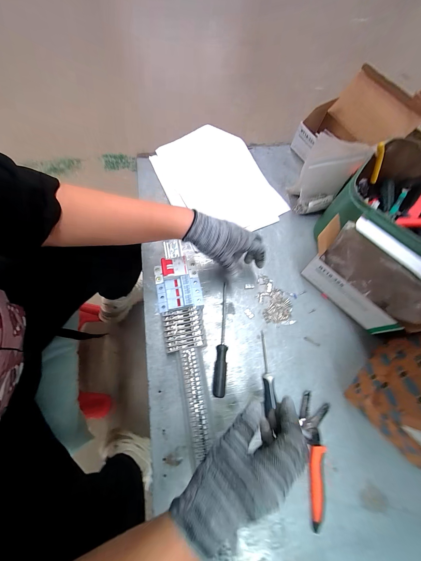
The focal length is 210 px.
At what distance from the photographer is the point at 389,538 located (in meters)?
0.30

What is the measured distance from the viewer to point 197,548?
174 mm

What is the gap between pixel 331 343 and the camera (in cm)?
39.1

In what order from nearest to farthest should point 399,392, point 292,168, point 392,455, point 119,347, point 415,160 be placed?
point 399,392 < point 392,455 < point 415,160 < point 292,168 < point 119,347

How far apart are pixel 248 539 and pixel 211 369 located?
22.5cm

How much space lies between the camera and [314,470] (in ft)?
1.02

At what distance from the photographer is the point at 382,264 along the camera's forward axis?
324 mm

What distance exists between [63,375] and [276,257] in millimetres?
536

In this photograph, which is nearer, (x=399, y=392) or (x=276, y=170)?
(x=399, y=392)

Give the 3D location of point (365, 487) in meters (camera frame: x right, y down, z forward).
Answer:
(0.238, 0.319, 0.319)

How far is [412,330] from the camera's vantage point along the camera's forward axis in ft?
1.08

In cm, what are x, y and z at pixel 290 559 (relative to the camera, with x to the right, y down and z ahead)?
(10.9, 38.1, 28.3)

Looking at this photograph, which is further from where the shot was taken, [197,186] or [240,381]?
[197,186]

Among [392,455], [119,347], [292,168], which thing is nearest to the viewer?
[392,455]

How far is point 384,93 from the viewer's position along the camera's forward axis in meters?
0.44

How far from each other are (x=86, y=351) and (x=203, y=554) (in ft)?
2.43

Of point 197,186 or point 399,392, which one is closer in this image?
point 399,392

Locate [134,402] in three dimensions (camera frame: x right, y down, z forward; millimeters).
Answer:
(-244, 393, 672)

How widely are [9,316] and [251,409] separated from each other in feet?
0.95

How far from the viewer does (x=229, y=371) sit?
367mm

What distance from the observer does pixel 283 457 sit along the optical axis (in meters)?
0.20

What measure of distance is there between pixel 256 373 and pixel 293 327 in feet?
0.37

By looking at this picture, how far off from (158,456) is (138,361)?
1.451 ft
